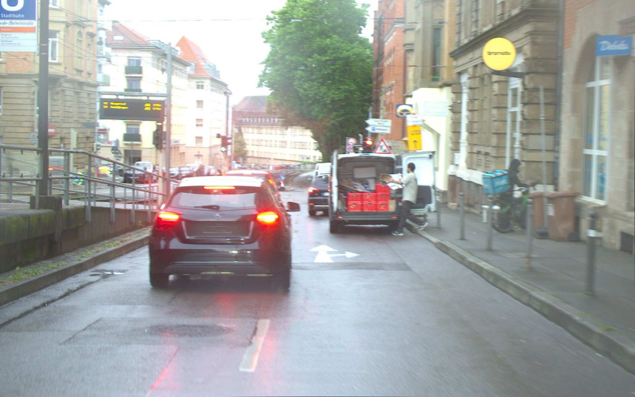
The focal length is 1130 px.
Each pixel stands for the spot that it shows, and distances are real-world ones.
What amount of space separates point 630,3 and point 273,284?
868cm

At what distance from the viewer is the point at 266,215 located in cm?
1350

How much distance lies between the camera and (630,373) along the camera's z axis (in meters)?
8.59

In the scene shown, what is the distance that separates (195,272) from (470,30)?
28.2 meters

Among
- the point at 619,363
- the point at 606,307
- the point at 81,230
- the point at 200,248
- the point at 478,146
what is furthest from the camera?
the point at 478,146

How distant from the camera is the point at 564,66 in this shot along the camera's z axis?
25.8 meters

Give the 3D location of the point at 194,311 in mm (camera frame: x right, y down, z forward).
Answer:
(-1350, 1289, 12620)

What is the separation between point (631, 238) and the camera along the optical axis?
18.1 meters

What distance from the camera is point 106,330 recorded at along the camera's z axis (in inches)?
436

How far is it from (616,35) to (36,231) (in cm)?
1050

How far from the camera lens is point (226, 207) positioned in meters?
13.6

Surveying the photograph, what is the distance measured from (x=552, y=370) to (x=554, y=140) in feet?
45.0

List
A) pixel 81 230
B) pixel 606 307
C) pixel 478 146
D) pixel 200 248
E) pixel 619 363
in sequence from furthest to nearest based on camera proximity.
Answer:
pixel 478 146 → pixel 81 230 → pixel 200 248 → pixel 606 307 → pixel 619 363

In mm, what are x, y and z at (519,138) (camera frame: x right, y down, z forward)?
(5450, -1495, 30286)

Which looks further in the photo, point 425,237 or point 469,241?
point 425,237

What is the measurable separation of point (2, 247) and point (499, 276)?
6452 millimetres

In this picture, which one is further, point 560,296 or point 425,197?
point 425,197

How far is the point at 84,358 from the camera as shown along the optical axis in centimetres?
941

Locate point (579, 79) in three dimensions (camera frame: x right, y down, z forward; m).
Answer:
(5.23, -2.25, 22.46)

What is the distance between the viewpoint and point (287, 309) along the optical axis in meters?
12.8

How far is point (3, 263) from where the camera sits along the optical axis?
14.0 m

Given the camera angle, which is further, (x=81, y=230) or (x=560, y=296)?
(x=81, y=230)

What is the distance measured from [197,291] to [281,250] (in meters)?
1.14
